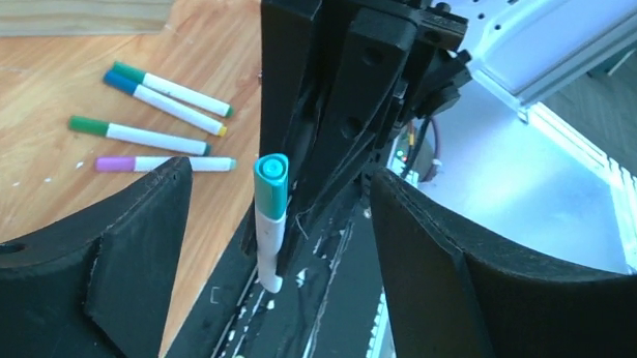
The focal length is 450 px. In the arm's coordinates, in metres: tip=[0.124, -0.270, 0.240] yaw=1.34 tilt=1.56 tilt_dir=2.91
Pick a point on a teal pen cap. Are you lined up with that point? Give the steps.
Teal pen cap: at (271, 166)
Going straight down, the gripper lands at: (277, 173)
Error right in the image ~ -0.003 m
Error up in the image ~ 0.002 m
Image right, in the arm's axes = (cos(yaw), sin(yaw)) = (cos(1.34), sin(1.34)) = (0.229, 0.973)
Image up, in the arm's axes = (-sin(yaw), cos(yaw)) = (-0.973, 0.229)
Move = error right * image right + error up * image up = -0.003 * (0.229, 0.973) + 0.002 * (-0.973, 0.229) = (-0.003, -0.002) m
Goal = tip + move = (0.124, -0.270) + (-0.003, -0.002) = (0.121, -0.272) m
Distance to move = sqrt((-0.003)**2 + (-0.002)**2) = 0.004 m
Lined up (within 0.02 m)? 0.004 < 0.02, so yes
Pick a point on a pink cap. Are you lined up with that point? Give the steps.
Pink cap: at (110, 163)
Going straight down, the gripper lands at: (277, 173)
Error right in the image ~ -0.049 m
Error up in the image ~ 0.116 m
Image right, in the arm's axes = (cos(yaw), sin(yaw)) = (cos(1.34), sin(1.34)) = (0.229, 0.973)
Image up, in the arm's axes = (-sin(yaw), cos(yaw)) = (-0.973, 0.229)
Move = error right * image right + error up * image up = -0.049 * (0.229, 0.973) + 0.116 * (-0.973, 0.229) = (-0.124, -0.021) m
Goal = tip + move = (0.124, -0.270) + (-0.124, -0.021) = (0.000, -0.291) m
Distance to move = sqrt((-0.124)**2 + (-0.021)**2) = 0.126 m
Lined up (within 0.02 m)? 0.126 >= 0.02, so no
